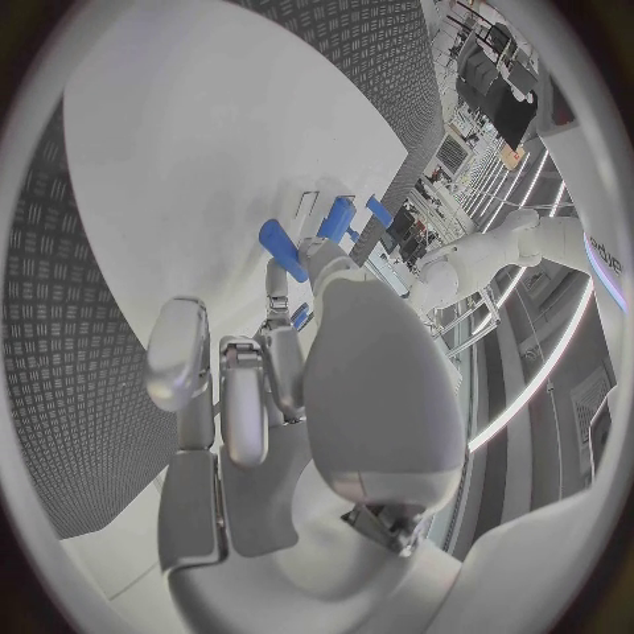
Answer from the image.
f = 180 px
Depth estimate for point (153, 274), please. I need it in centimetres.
Around 6.7 cm.
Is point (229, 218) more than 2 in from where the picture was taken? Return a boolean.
True
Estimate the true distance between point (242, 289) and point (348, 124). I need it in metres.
Around 0.135 m.
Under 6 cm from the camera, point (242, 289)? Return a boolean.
False
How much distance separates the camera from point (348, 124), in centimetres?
Around 10.3 cm.
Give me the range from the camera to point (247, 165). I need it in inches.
Around 2.9 in.
